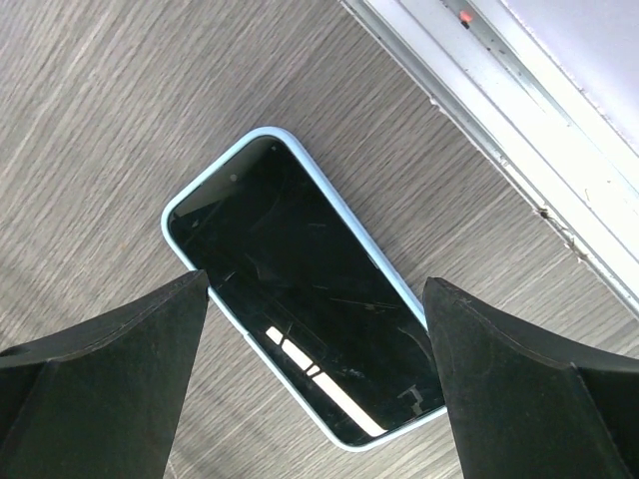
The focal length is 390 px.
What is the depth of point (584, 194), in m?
0.196
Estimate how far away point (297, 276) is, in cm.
17.7
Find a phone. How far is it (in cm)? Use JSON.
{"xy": [303, 281], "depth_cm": 17.7}
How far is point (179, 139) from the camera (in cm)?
17.6
